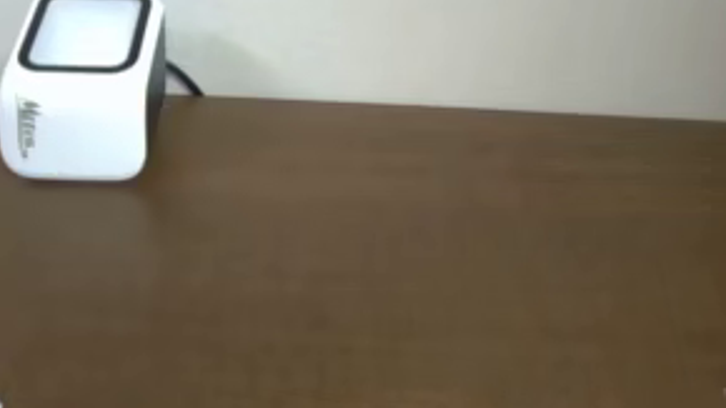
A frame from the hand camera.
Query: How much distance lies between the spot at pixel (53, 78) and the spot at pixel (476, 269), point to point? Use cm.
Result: Estimated: 27.1 cm.
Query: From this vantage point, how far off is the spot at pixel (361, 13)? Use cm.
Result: 59.9 cm from the camera.
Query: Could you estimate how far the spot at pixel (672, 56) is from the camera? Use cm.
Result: Approximately 61.5 cm.
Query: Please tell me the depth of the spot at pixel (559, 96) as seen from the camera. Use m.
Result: The camera is 0.632 m from the spot at pixel (559, 96).
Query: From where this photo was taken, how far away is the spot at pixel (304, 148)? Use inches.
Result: It's 21.8 in away.
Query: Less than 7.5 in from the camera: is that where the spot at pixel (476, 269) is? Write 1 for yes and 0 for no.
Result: 0
